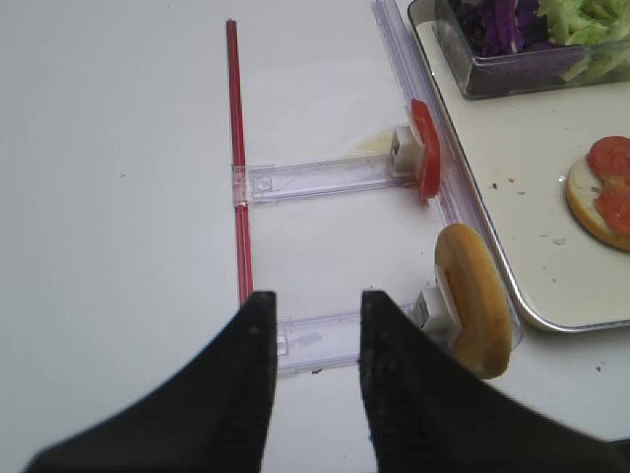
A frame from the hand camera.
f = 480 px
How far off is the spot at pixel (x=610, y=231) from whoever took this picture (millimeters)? 357
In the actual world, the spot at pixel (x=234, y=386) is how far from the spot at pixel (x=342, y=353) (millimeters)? 264
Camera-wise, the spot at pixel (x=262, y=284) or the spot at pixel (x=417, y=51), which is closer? spot at pixel (x=262, y=284)
